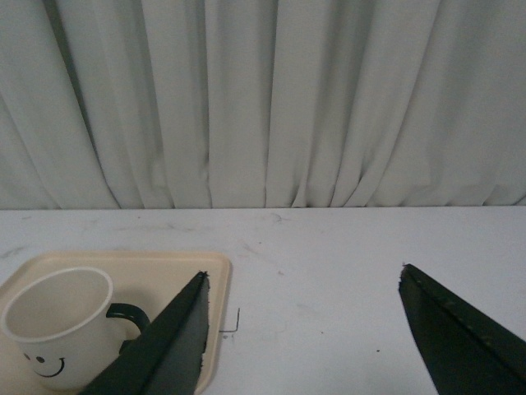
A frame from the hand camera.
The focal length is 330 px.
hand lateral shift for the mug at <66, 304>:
Left by 22.6 centimetres
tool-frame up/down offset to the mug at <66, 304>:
Down by 21.0 centimetres
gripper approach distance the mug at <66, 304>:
17.7 centimetres
